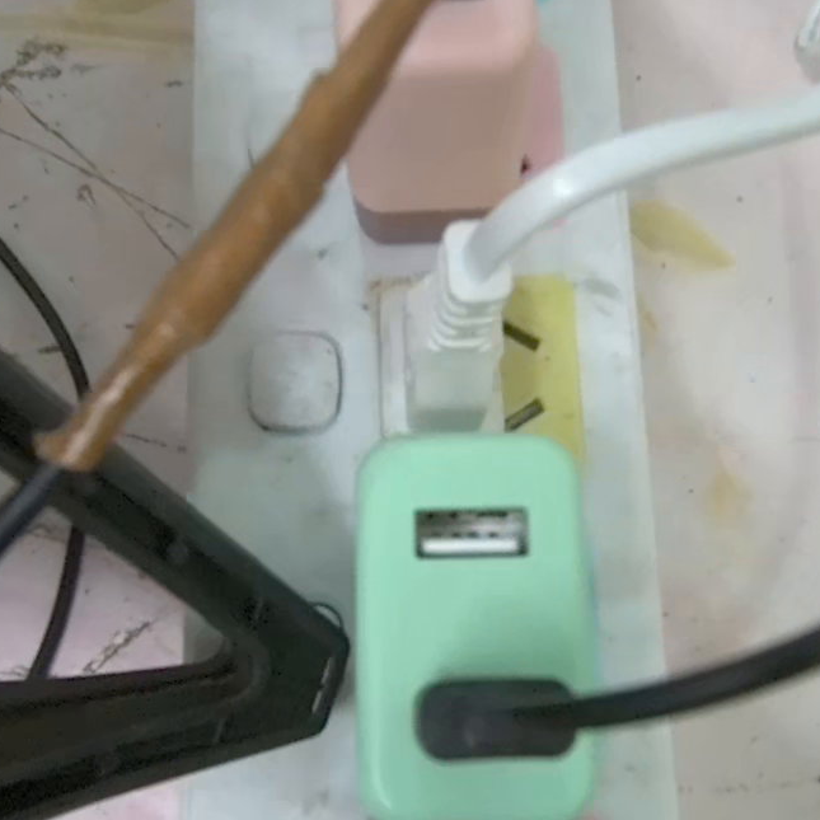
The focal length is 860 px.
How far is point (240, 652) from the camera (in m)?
0.12
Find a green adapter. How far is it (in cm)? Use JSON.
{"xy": [472, 523], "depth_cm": 9.2}
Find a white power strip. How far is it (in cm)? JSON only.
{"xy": [268, 814], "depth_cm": 13.8}
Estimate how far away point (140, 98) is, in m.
0.18
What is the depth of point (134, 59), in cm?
18.6
